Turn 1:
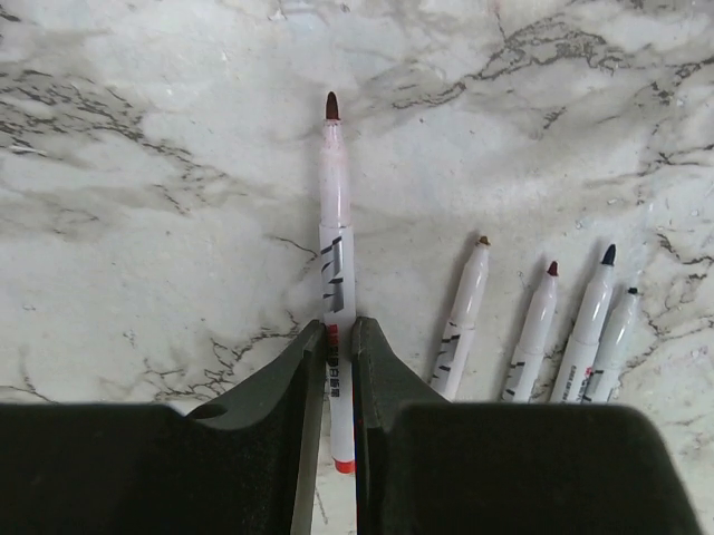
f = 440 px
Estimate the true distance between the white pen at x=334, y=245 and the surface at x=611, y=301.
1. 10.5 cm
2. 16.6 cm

1

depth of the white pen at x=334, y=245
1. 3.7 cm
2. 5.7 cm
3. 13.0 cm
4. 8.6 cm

3

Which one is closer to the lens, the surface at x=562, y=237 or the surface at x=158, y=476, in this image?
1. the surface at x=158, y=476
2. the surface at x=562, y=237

1

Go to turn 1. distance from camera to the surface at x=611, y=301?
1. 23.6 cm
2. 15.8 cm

2

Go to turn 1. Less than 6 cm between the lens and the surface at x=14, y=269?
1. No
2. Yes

1

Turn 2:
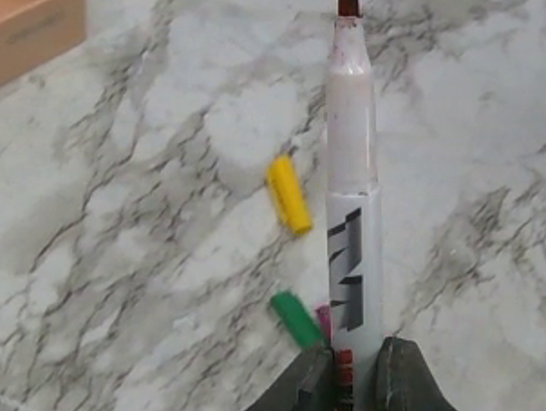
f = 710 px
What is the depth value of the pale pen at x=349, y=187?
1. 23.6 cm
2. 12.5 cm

2

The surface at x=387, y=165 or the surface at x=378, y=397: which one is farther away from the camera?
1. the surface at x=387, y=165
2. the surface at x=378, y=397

1

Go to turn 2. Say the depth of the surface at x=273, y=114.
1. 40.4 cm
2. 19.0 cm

1

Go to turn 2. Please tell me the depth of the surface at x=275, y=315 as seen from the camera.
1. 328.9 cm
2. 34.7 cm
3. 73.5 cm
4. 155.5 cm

2

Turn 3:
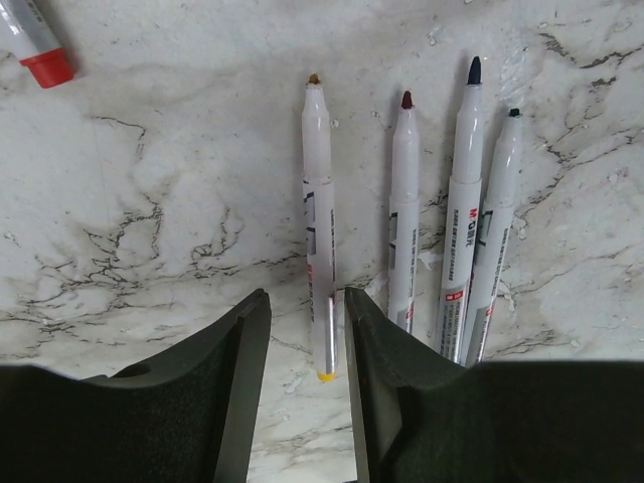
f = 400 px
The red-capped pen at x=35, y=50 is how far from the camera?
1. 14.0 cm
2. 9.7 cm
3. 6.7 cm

2

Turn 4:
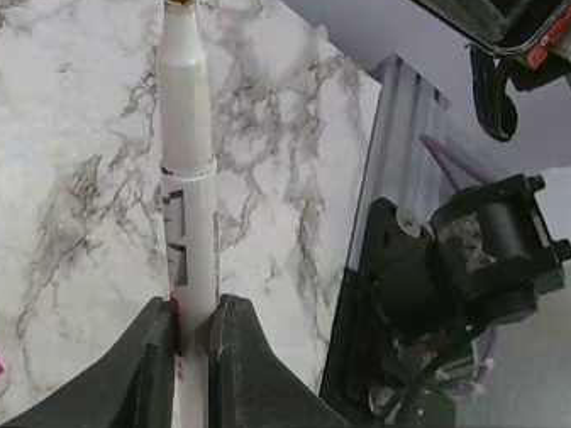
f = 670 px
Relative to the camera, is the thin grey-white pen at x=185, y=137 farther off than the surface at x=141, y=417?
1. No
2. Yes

2

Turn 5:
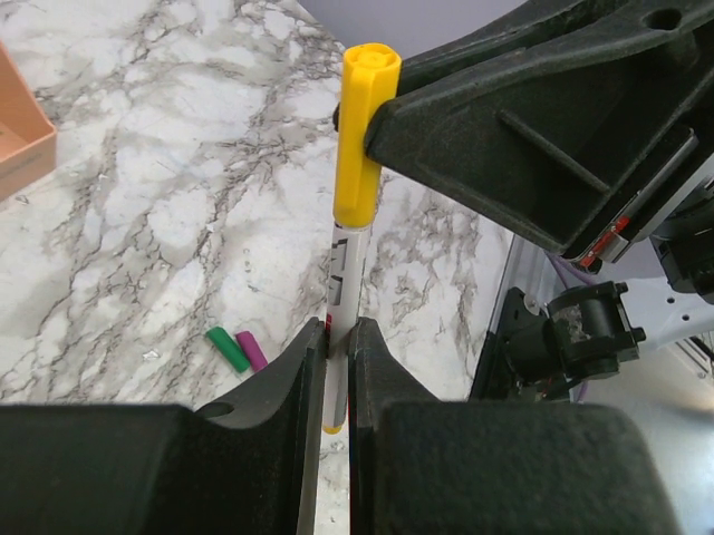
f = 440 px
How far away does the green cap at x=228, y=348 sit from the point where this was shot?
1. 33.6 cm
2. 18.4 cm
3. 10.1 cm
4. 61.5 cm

1

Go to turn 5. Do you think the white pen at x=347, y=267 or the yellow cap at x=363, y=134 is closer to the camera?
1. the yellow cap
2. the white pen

1

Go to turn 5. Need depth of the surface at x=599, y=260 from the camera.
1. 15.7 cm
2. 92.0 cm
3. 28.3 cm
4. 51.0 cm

1

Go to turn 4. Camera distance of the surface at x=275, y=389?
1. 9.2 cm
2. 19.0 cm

1

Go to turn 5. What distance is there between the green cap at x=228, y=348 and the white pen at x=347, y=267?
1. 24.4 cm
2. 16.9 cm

1

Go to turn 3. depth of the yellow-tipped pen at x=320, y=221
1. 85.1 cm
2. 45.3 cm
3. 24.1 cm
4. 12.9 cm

4

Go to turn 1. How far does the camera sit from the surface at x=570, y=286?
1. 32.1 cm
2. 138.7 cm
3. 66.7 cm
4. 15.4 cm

4

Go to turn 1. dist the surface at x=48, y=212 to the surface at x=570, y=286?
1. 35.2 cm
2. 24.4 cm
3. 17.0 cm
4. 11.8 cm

3

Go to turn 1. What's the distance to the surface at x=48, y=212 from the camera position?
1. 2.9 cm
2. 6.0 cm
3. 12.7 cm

3

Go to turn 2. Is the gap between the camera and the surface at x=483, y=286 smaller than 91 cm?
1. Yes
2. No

1

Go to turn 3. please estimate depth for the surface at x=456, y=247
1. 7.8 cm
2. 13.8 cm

2

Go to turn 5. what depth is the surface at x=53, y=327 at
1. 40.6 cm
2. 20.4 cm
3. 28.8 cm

3

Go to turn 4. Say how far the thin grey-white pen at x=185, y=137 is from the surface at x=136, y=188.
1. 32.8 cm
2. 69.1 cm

1

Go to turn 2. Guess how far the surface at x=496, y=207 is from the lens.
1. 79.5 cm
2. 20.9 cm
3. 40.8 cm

3

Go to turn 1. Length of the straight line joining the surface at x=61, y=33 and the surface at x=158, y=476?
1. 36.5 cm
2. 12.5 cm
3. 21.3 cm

2

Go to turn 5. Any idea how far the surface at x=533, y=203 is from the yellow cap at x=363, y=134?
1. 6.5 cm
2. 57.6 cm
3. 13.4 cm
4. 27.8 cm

1

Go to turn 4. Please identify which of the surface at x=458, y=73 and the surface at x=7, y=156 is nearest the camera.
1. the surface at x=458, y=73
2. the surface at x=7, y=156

2

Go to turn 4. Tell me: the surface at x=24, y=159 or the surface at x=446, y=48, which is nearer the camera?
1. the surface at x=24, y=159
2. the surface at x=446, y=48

1

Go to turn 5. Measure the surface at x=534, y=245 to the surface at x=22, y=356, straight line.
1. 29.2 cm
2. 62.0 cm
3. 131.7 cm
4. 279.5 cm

2

